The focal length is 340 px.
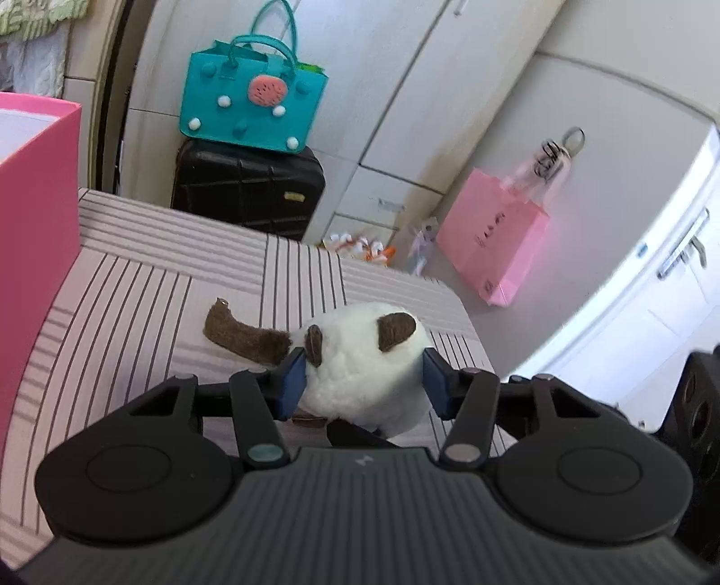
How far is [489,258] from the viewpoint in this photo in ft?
2.634

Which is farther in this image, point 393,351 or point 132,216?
point 132,216

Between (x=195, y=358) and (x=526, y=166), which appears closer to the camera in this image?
(x=195, y=358)

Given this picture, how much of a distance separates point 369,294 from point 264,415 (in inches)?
9.25

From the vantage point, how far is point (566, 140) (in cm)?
71.8

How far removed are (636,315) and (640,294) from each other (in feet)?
0.316

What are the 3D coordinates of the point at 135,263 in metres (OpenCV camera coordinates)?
(-0.164, -0.010, 0.204)

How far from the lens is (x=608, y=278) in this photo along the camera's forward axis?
0.568 metres

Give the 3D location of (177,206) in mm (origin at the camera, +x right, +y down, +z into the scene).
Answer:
(-425, -165, 676)

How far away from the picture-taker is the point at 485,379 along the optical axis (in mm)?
99

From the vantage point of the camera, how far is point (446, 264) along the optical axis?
103.8cm

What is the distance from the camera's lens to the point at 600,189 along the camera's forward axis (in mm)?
609

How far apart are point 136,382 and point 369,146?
3.047ft

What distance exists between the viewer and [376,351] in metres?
0.138

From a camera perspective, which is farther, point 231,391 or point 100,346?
point 100,346

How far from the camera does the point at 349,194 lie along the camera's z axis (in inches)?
41.69

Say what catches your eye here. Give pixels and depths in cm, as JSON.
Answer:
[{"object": "plush toy", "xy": [360, 360], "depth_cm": 13.4}]

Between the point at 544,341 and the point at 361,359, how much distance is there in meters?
0.705
